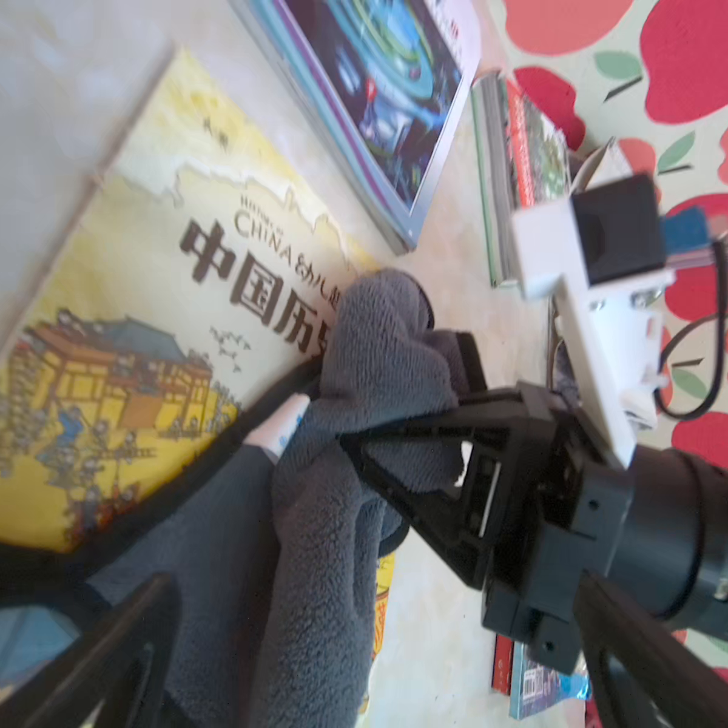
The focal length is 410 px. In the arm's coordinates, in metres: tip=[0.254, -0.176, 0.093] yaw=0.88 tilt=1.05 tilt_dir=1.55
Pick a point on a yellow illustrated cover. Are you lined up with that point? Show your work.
Yellow illustrated cover: at (204, 269)
Spot straight below the gripper: (195, 527)
Gap right in the picture ≈ 0.002 m
Gap up in the picture ≈ 0.087 m
Picture right, in the arm's axes = (cos(yaw), sin(yaw)) = (cos(0.88), sin(0.88)) = (0.637, 0.771)
Picture up, in the arm's axes = (-sin(yaw), cos(yaw)) = (-0.771, 0.637)
Move = gap right * picture right + gap up * picture up = 0.002 * (0.637, 0.771) + 0.087 * (-0.771, 0.637) = (-0.066, 0.057) m
Target = tip + move = (0.254, -0.176) + (-0.066, 0.057) = (0.188, -0.119) m
Length of the move = sqrt((-0.066)^2 + 0.057^2) = 0.087 m
Lined up (within 0.02 m)? 0.087 >= 0.02, so no
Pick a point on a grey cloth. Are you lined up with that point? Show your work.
Grey cloth: at (285, 673)
Spot straight below the gripper: (195, 527)
Gap right in the picture ≈ 0.007 m
Gap up in the picture ≈ -0.035 m
Picture right, in the arm's axes = (cos(yaw), sin(yaw)) = (cos(0.88), sin(0.88)) = (0.637, 0.771)
Picture up, in the arm's axes = (-sin(yaw), cos(yaw)) = (-0.771, 0.637)
Move = gap right * picture right + gap up * picture up = 0.007 * (0.637, 0.771) + (-0.035) * (-0.771, 0.637) = (0.031, -0.017) m
Target = tip + move = (0.254, -0.176) + (0.031, -0.017) = (0.285, -0.193) m
Length of the move = sqrt(0.031^2 + (-0.017)^2) = 0.035 m
Lined up (within 0.02 m)? 0.035 >= 0.02, so no
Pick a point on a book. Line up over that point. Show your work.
Book: at (374, 62)
Spot straight below the gripper: (195, 527)
Gap right in the picture ≈ 0.100 m
Gap up in the picture ≈ 0.229 m
Picture right, in the arm's axes = (cos(yaw), sin(yaw)) = (cos(0.88), sin(0.88)) = (0.637, 0.771)
Picture up, in the arm's axes = (-sin(yaw), cos(yaw)) = (-0.771, 0.637)
Move = gap right * picture right + gap up * picture up = 0.100 * (0.637, 0.771) + 0.229 * (-0.771, 0.637) = (-0.113, 0.223) m
Target = tip + move = (0.254, -0.176) + (-0.113, 0.223) = (0.141, 0.047) m
Length of the move = sqrt((-0.113)^2 + 0.223^2) = 0.250 m
Lined up before the move (within 0.02 m)? 0.250 >= 0.02, so no
